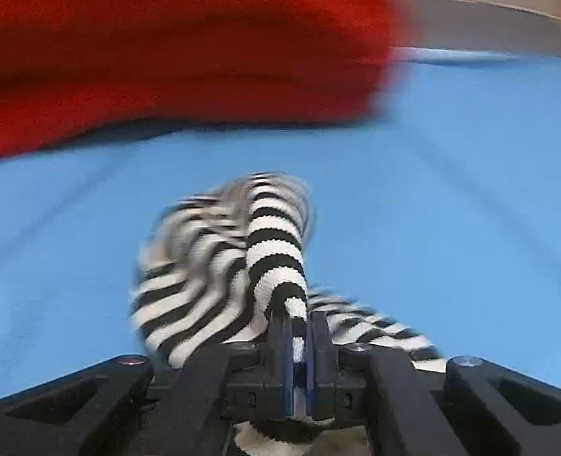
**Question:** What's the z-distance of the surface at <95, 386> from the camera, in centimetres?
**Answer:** 9 centimetres

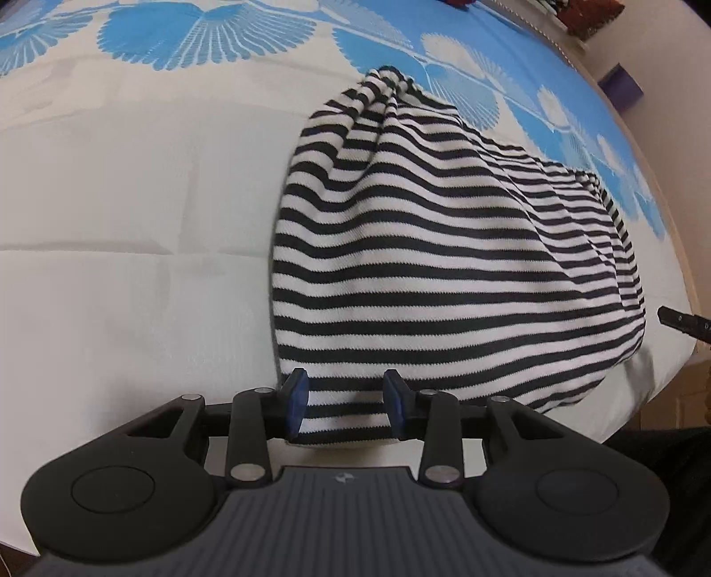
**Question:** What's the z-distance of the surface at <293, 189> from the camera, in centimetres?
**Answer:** 19 centimetres

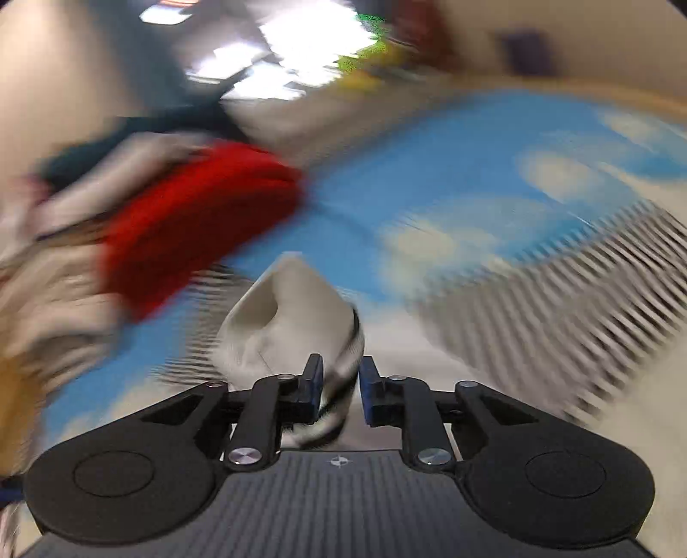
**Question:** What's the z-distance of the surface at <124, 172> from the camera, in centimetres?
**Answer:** 67 centimetres

